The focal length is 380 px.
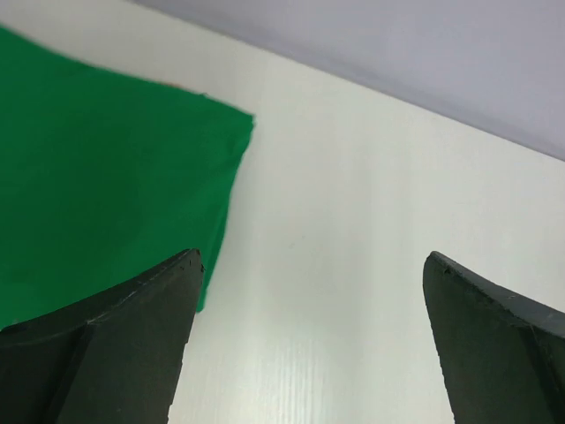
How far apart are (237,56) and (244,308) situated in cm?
26.4

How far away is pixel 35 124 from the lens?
0.312m

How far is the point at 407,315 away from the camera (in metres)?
0.429

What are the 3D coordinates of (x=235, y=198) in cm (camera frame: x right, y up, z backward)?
(-4.6, 1.4, -38.0)

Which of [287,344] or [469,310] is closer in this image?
[469,310]

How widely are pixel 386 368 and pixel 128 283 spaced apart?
36.4 centimetres

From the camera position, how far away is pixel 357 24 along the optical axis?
39.8 centimetres

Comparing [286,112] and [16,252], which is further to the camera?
[286,112]

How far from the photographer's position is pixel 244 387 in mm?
347

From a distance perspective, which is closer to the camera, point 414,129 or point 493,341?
point 493,341

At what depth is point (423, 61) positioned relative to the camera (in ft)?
1.440

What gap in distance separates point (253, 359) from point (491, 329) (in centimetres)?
29.8

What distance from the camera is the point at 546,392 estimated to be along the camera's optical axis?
0.067 m

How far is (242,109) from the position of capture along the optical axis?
40.3 centimetres

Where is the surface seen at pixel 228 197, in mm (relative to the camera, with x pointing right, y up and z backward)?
(-52, 14, -372)

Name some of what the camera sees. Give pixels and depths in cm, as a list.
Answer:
- green shirt (60, 194): 30.6 cm

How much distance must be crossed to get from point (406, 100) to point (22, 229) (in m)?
0.457

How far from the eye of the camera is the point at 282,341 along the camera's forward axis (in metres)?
0.369
